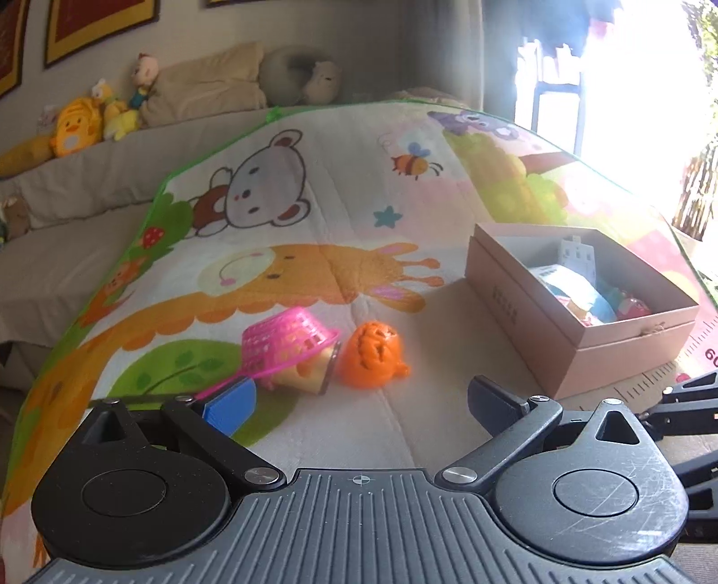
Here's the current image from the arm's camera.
Which would you need a smaller bag to carry, the pink basket at x=285, y=339 or the pink box at x=569, y=357?
The pink basket

Which item needs only a narrow doorway for the arm to carry it through, the orange toy pumpkin at x=370, y=361 or the pink box at x=569, y=357?
The orange toy pumpkin

